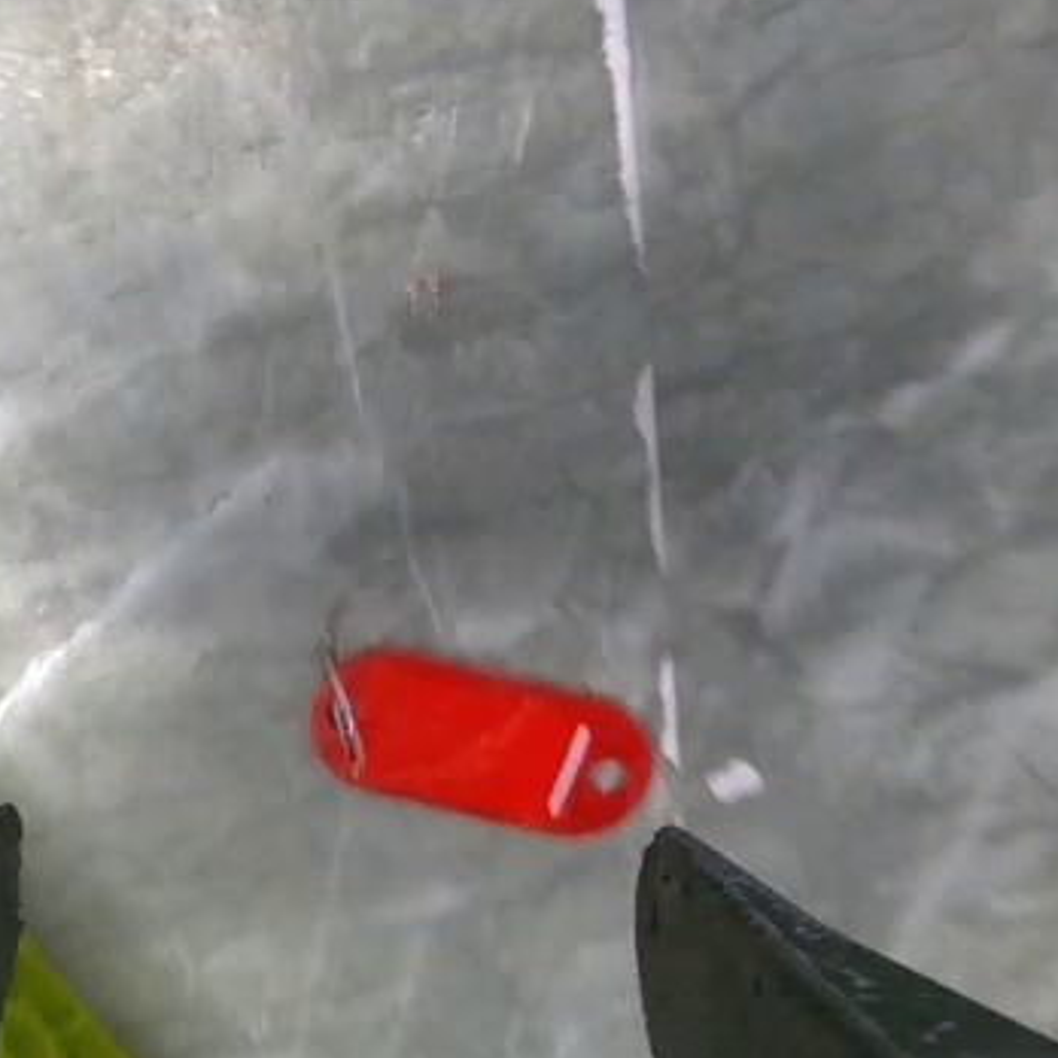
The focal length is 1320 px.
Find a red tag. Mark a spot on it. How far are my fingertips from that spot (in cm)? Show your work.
Where the fingertips would meet: at (325, 843), depth ≈ 14.9 cm
Red tag: at (503, 749), depth ≈ 18.4 cm
Ahead = object depth - fingertip depth = 18.4 - 14.9 = 3.5 cm
Right of the fingertips ≈ 2.3 cm
Down from the fingertips ≈ -0.9 cm
Straight-line distance = √(ahead² + right² + down²) = √(3.5² + 2.3² + (-0.9)²) = 4.3 cm
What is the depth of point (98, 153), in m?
0.152
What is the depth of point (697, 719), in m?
0.184
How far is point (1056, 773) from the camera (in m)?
0.188
